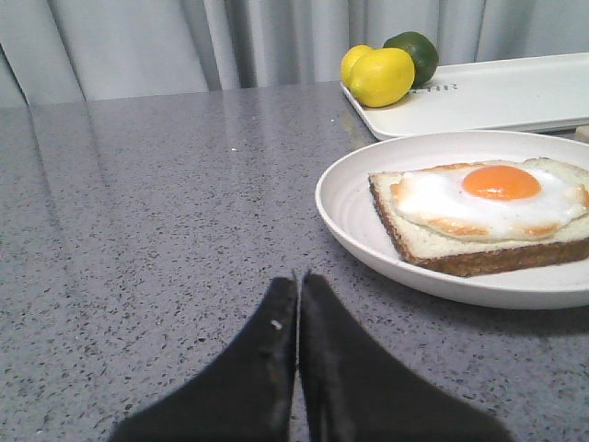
Of the two, pixel <28, 288> and pixel <322, 388>, the one nearest the camera is pixel <322, 388>.
From the viewpoint of this photo, pixel <223, 364> is 0.076 meters away.
The estimated depth of pixel <337, 333> from the camera is 0.086 meters.
Pixel <162, 216> and pixel <223, 364> sit about 0.266 meters from each other.
As the crow flies, pixel <322, 388> to pixel <140, 329> is 0.168 meters.
From the viewpoint of this photo, pixel <162, 216> is 0.328 meters away.
From the viewpoint of this photo, pixel <140, 329> is 0.221 meters away.
Pixel <204, 157> sits 0.432 meters from the camera.
